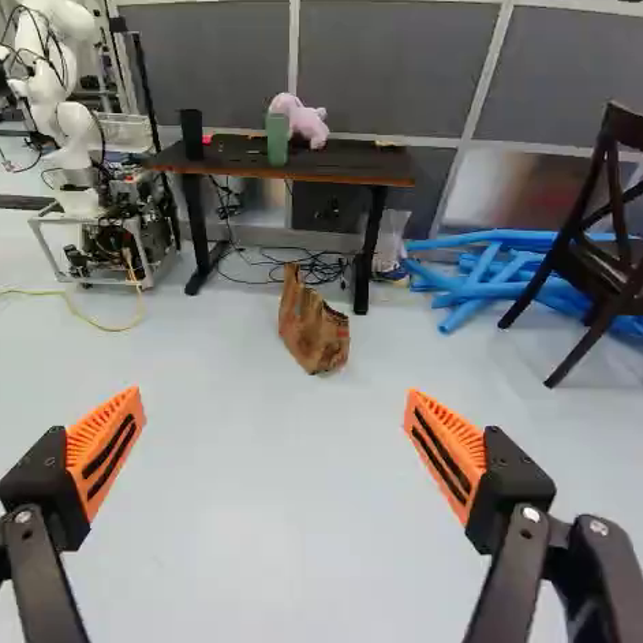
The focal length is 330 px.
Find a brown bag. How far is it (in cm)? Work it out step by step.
Pixel: (313, 324)
Edge pixels: (281, 296), (344, 364)
Size in the image = sqrt((344 - 281)^2 + (364 - 296)^2) = 93 px
Real size ≈ 38.4 cm
Distance = focal length * real size / size in the image = 330 * 38.4 / 93 = 136.3 cm
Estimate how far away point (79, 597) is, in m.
0.785
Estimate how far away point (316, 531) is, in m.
0.896
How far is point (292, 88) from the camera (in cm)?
158.7
